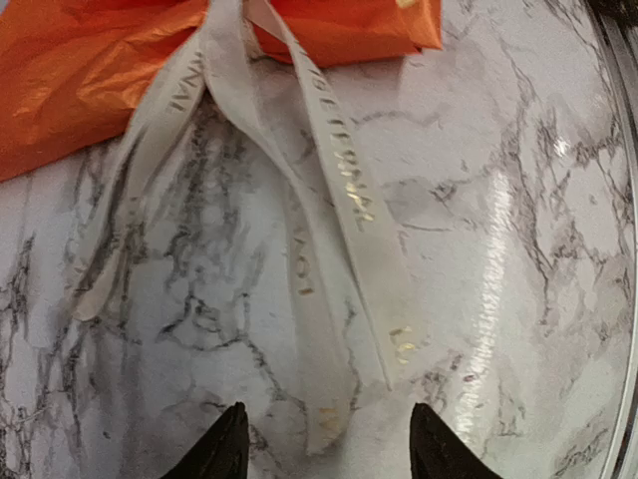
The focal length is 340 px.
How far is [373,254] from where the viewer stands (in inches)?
6.09

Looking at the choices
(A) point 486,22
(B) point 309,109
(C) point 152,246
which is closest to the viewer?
(B) point 309,109

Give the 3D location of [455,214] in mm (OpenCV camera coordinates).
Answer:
(64, -16, 156)

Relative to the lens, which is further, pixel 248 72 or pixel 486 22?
pixel 486 22

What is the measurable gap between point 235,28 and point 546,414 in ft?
0.823

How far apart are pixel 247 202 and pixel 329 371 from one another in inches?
3.60

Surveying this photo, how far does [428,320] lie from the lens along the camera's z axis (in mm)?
146

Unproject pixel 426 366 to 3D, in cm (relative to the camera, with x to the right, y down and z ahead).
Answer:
(4.6, 5.4, 14.1)

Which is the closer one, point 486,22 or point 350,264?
point 350,264

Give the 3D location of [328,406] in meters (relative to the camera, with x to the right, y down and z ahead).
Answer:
(0.001, 0.072, 0.140)

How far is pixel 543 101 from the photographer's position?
168 millimetres

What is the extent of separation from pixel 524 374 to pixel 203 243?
17.2 centimetres

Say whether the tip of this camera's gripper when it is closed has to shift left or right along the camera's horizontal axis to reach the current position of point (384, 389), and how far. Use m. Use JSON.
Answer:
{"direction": "right", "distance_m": 0.025}

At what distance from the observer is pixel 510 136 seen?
0.164 metres

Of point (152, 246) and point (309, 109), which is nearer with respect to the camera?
point (309, 109)

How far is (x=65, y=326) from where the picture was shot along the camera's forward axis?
159 mm

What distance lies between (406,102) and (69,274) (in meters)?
0.226

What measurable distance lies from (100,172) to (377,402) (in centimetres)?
21.1

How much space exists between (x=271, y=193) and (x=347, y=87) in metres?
0.077

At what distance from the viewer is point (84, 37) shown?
0.169 m

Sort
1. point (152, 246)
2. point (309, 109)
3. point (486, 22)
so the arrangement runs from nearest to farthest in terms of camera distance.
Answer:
1. point (309, 109)
2. point (152, 246)
3. point (486, 22)

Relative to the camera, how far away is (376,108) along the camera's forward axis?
17.4 cm

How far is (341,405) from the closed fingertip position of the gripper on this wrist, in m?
0.051

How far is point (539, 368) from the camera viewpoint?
13.5 cm

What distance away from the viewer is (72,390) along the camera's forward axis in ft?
0.490

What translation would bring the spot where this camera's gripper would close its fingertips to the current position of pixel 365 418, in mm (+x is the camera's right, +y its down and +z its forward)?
(17, 24, 44)

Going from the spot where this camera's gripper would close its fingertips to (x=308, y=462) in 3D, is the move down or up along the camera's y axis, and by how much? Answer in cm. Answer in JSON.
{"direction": "down", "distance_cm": 4.7}
